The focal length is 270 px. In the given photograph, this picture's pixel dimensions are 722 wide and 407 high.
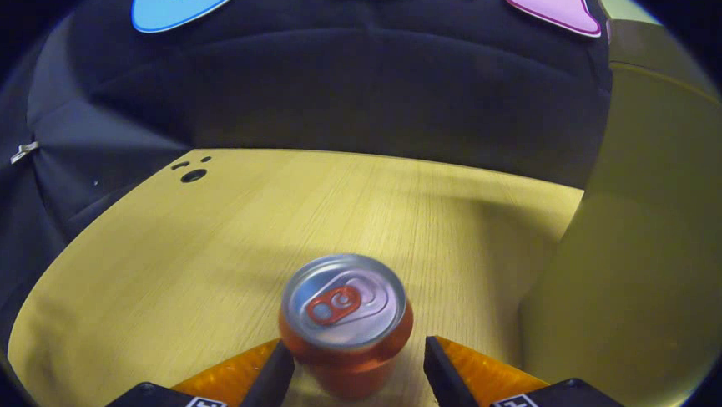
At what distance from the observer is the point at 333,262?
0.368ft

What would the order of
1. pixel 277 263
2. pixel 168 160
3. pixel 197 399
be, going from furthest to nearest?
pixel 168 160
pixel 277 263
pixel 197 399

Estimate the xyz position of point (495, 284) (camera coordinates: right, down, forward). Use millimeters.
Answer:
(136, 88, 234)

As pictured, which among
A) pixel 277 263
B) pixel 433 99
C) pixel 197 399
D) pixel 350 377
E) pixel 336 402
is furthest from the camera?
pixel 433 99

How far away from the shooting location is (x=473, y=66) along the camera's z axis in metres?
0.297

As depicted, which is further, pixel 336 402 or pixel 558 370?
pixel 336 402

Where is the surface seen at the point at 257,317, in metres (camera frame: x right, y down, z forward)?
(-0.091, 0.110, 0.203)

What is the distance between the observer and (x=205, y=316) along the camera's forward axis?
19.9 centimetres

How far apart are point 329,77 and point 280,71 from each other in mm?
80

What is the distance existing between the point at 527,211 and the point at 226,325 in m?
0.412

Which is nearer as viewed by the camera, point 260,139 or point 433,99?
point 433,99

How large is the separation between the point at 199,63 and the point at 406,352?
1.790 feet

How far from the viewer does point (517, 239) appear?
295mm

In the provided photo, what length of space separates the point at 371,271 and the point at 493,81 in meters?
0.353

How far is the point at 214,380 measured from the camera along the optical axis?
77 mm

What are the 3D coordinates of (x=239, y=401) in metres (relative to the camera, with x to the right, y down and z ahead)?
(-0.045, 0.081, 0.065)

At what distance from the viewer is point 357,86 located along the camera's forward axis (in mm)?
368

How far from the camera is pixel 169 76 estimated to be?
364 millimetres

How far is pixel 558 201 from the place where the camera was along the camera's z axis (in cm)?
37.5

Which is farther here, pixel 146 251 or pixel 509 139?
pixel 509 139

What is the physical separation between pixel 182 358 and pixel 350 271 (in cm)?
19.5

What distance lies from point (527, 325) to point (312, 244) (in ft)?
0.778

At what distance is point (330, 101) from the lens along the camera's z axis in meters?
0.401
